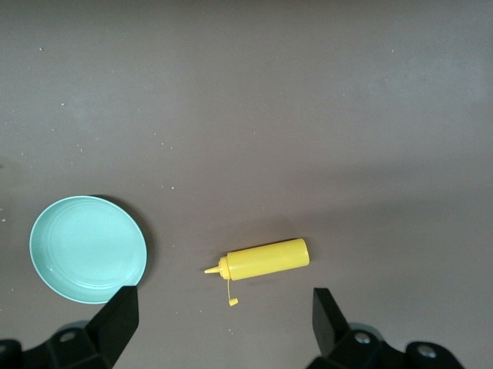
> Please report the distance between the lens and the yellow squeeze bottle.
It's 50.1 cm away.
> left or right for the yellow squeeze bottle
right
